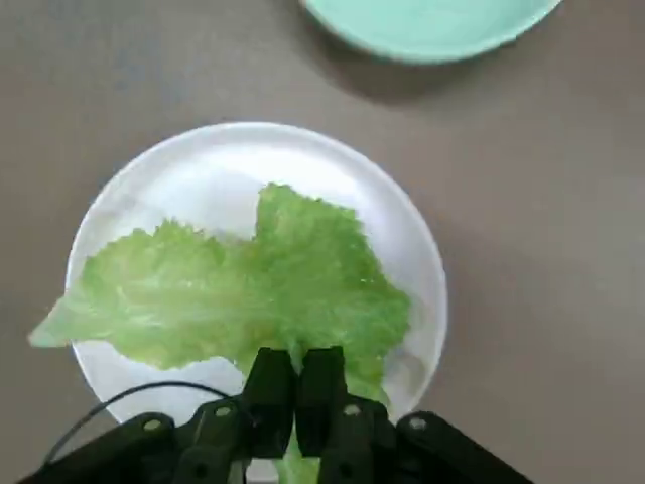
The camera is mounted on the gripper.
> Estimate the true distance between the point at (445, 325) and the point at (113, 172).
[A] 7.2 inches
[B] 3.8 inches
A
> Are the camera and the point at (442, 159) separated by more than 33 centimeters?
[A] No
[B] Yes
A
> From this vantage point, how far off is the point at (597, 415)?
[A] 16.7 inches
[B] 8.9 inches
B
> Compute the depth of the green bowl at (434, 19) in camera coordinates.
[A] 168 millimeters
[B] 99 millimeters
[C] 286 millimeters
A
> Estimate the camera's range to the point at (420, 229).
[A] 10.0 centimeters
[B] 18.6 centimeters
B
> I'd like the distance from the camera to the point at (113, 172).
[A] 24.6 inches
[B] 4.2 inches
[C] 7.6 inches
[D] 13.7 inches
C
